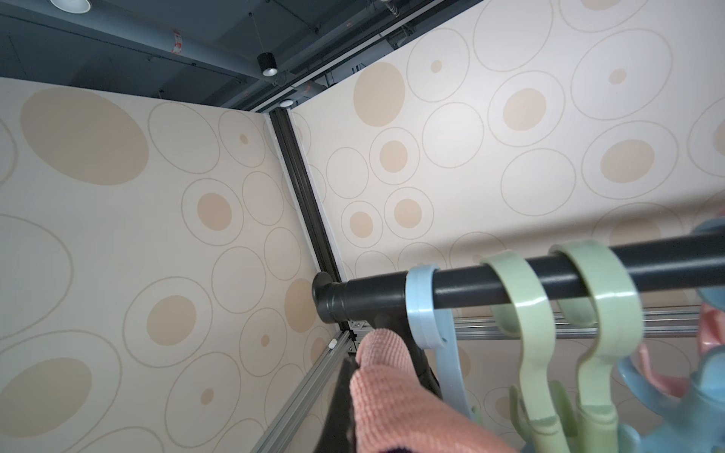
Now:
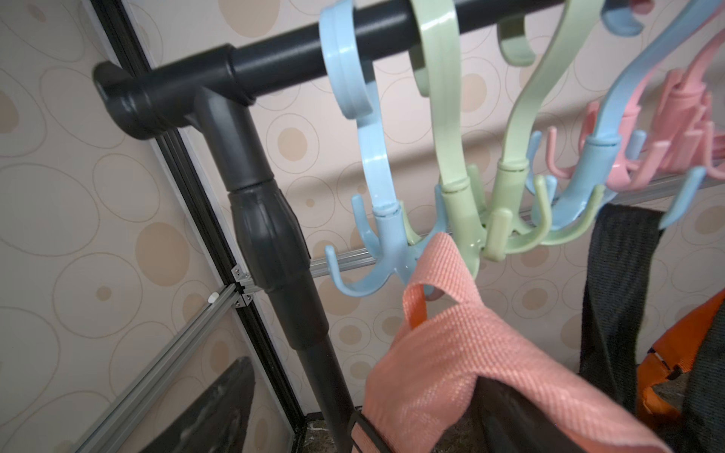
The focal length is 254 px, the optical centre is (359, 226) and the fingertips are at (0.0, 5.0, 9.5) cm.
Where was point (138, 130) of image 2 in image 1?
[331, 318]
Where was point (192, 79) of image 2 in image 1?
[376, 299]
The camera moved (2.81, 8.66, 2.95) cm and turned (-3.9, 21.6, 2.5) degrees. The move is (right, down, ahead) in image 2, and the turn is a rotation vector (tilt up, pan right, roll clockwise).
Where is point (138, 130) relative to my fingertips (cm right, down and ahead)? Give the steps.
In image 1: (331, 318)
Lens distortion: small
Corrected for the turn = (331, 318) rotated by (3.9, -21.6, -2.5) degrees = (231, 312)
Disparity in y = 312 - 130 = 182 px
Pixels from centre = 312 - 226 = 86 px
Depth = (focal length * move down - pixels from centre * move ahead) / disparity = (254 * 8.66 - 86 * 2.95) / 182 = (2199.64 - 253.7) / 182 = 1945.94 / 182 = 10.7 cm
Right of the camera ≈ -9.4 cm
Down from the camera ≈ -3.8 cm
Offset = (right, down, depth) - fingertips = (-9.4, -3.8, 10.7) - (0.0, 5.0, 9.5) = (-9.4, -8.8, 1.2) cm
Would closing now pinch that exact spot? no
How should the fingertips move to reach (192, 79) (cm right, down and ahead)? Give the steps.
In image 1: (376, 299)
Lens distortion: small
Corrected for the turn = (376, 299) rotated by (3.9, -21.6, -2.5) degrees = (281, 285)
Disparity in y = 285 - 79 = 206 px
Pixels from centre = 285 - 226 = 59 px
Depth = (focal length * move down - pixels from centre * move ahead) / disparity = (254 * 8.66 - 59 * 2.95) / 206 = (2199.64 - 174.05) / 206 = 2025.59 / 206 = 9.8 cm
Right of the camera ≈ -6.5 cm
Down from the camera ≈ -5.4 cm
Offset = (right, down, depth) - fingertips = (-6.5, -5.4, 9.8) - (0.0, 5.0, 9.5) = (-6.5, -10.4, 0.3) cm
Would closing now pinch that exact spot? no
